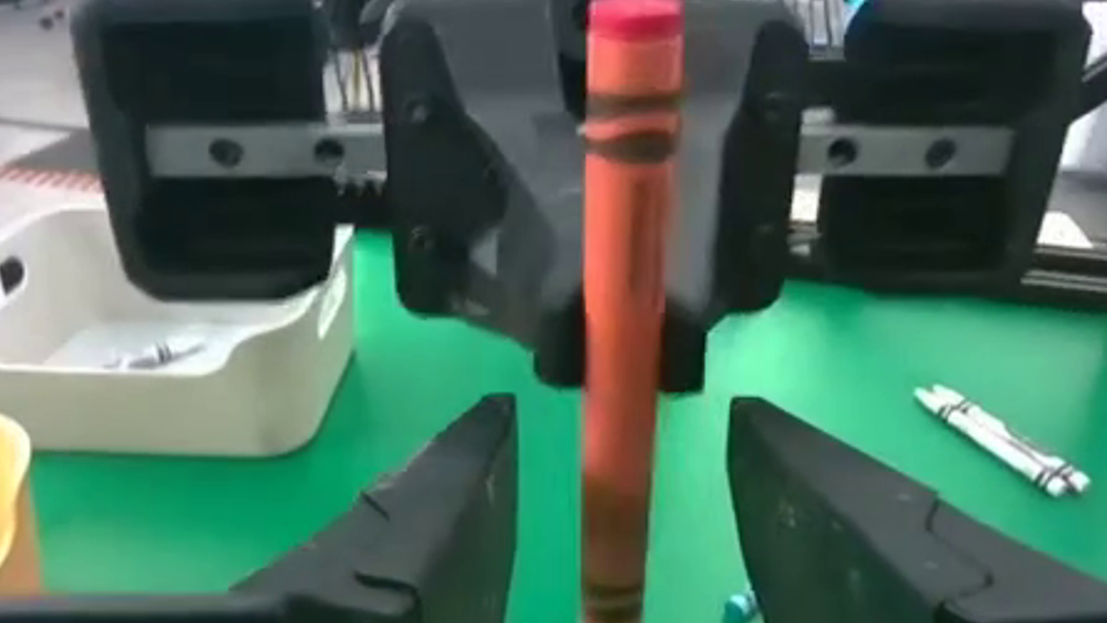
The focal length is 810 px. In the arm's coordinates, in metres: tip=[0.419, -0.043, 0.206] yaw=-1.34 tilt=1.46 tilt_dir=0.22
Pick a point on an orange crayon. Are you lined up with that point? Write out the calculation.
Orange crayon: at (636, 21)
Spot straight below the gripper: (627, 430)
Gap right in the picture ≈ -0.005 m
Gap up in the picture ≈ -0.013 m (as if seen from straight overhead; perspective puts the point's pixel above the landing spot)
Picture right, in the arm's axes = (cos(yaw), sin(yaw)) = (cos(-1.34), sin(-1.34)) = (0.229, -0.973)
Picture up, in the arm's axes = (-sin(yaw), cos(yaw)) = (0.973, 0.229)
Move = gap right × picture right + gap up × picture up = -0.005 × (0.229, -0.973) + (-0.013) × (0.973, 0.229) = (-0.014, 0.002) m
Target = tip + move = (0.419, -0.043) + (-0.014, 0.002) = (0.405, -0.041) m
Length of the move = √((-0.014)² + 0.002²) = 0.014 m
Lined up (within 0.02 m)? 0.014 < 0.02, so yes
